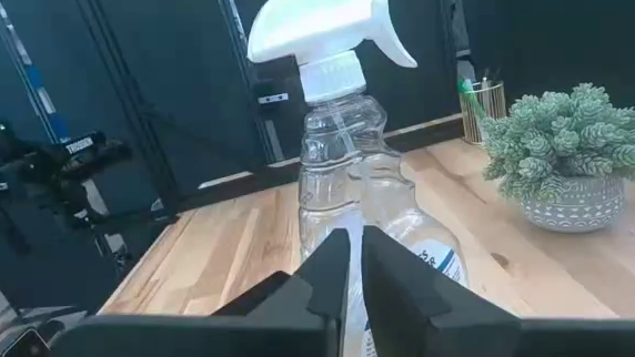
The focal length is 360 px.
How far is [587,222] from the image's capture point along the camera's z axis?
0.345 m

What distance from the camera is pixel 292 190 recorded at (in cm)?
71.6

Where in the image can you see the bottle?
[333, 189]

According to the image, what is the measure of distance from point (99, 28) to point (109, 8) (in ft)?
0.146

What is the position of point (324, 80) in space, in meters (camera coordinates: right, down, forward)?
(0.004, -0.050, 0.184)

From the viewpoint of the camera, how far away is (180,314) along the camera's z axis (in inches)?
16.77

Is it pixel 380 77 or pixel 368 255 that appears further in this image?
pixel 380 77

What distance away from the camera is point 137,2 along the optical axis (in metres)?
0.663

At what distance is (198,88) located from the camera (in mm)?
720

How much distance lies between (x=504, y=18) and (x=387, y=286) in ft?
2.320

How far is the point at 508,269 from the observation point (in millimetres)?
342

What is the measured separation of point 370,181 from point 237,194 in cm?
63.9

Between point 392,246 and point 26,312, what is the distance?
2877mm

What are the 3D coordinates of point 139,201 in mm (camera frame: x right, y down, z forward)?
(-405, 52, 815)

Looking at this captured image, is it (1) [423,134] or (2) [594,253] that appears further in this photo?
(1) [423,134]

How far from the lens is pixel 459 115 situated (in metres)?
0.775

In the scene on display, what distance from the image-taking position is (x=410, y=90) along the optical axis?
2.488 ft

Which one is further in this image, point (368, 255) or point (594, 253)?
point (594, 253)
